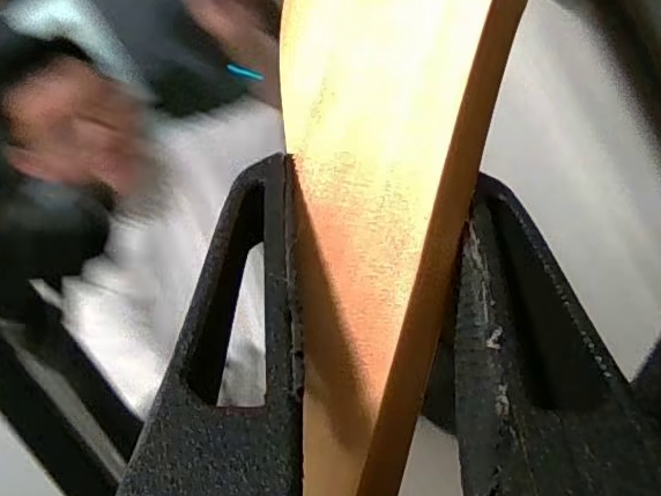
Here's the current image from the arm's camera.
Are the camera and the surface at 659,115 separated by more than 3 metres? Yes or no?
No

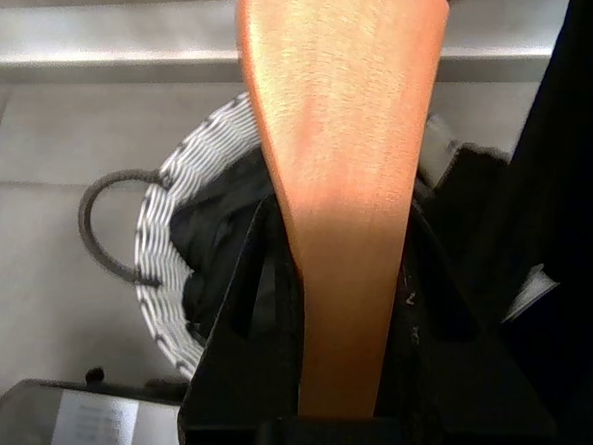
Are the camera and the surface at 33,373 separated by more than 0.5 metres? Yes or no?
Yes

